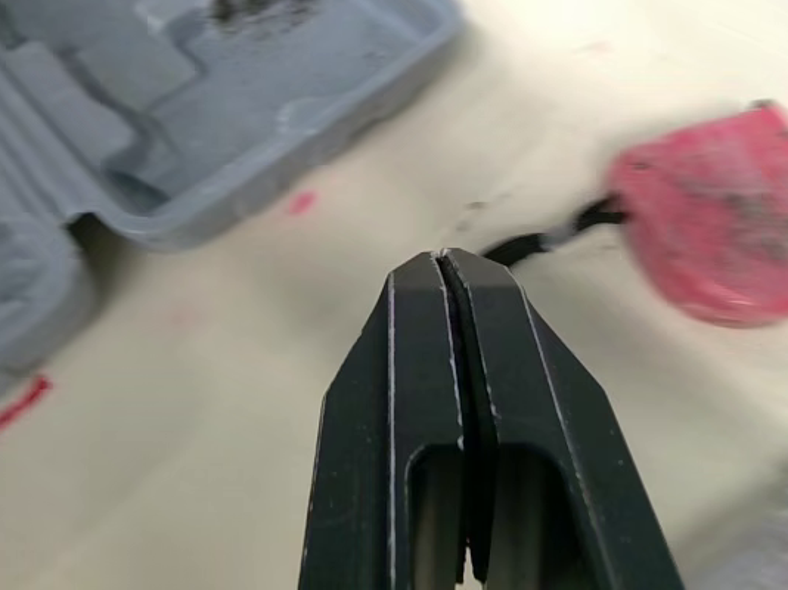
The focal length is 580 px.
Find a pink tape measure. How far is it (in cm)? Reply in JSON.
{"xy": [740, 214], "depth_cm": 14.9}
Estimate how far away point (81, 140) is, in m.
0.159
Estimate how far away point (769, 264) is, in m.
0.142
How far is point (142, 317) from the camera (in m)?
0.153
